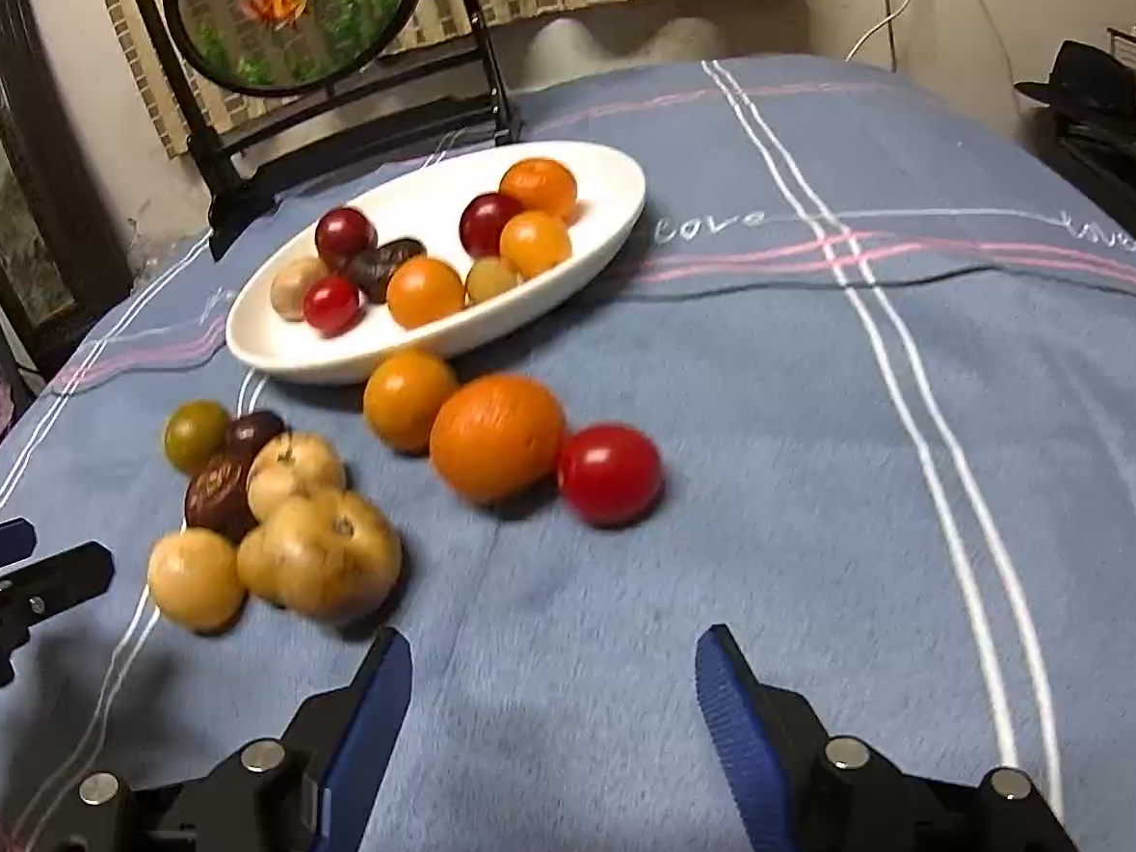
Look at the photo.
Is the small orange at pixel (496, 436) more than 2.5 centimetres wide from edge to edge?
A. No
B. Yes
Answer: B. Yes
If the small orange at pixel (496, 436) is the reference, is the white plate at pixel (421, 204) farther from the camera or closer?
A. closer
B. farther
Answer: B. farther
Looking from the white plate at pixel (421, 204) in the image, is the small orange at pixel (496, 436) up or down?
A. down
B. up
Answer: A. down
